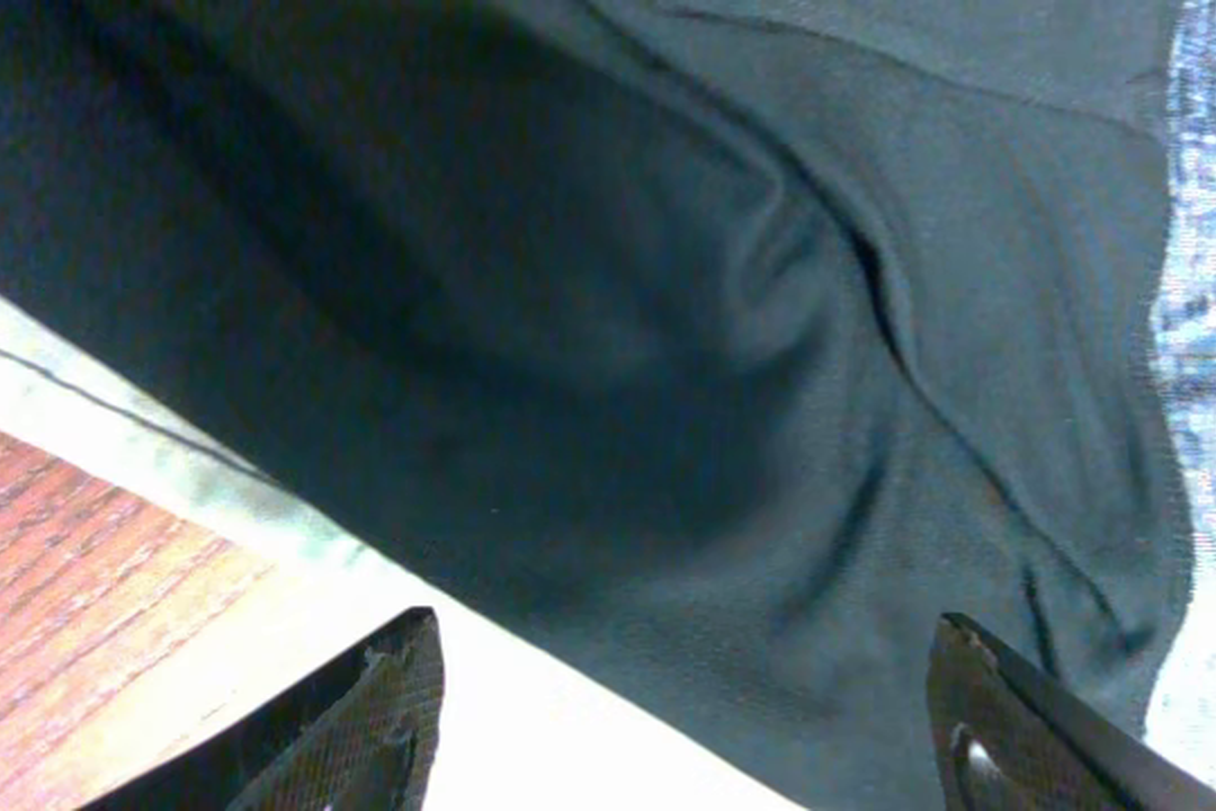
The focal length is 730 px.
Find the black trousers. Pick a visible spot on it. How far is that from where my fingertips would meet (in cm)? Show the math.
Where the fingertips would meet: at (685, 670), depth ≈ 9.5 cm
Black trousers: at (651, 339), depth ≈ 14.0 cm
Ahead = object depth − fingertip depth = 14.0 − 9.5 = 4.5 cm
Right of the fingertips ≈ -0.7 cm
Down from the fingertips ≈ -4.7 cm
Straight-line distance = √(ahead² + right² + down²) = √(4.5² + (-0.7)² + (-4.7)²) = 6.5 cm
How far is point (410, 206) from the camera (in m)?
0.132
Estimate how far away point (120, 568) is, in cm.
12.9
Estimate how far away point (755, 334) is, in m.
0.143
